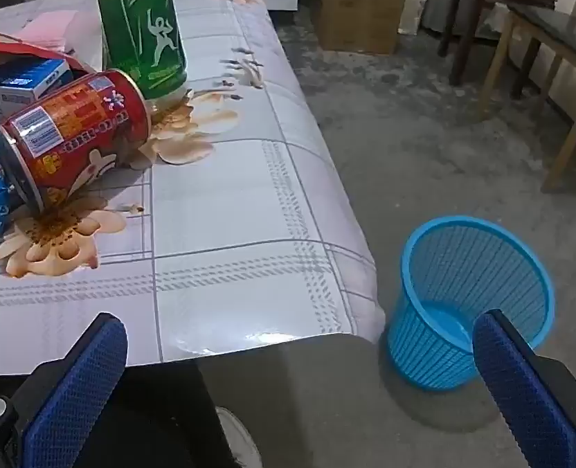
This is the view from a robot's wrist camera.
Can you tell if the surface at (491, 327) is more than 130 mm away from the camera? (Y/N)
N.

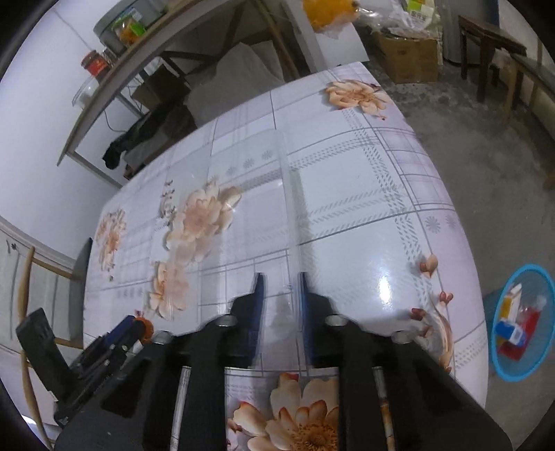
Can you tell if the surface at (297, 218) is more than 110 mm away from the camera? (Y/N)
Y.

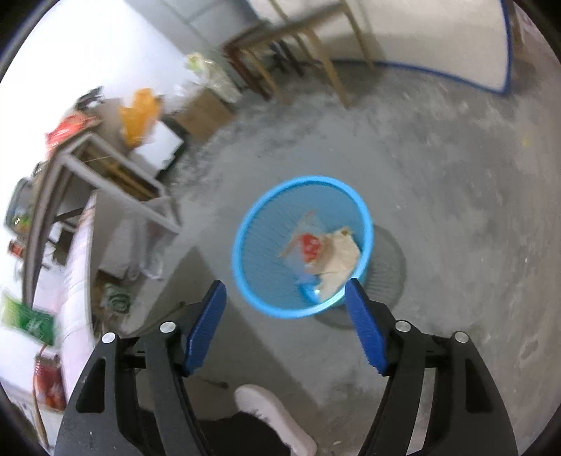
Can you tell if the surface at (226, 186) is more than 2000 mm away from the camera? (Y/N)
N.

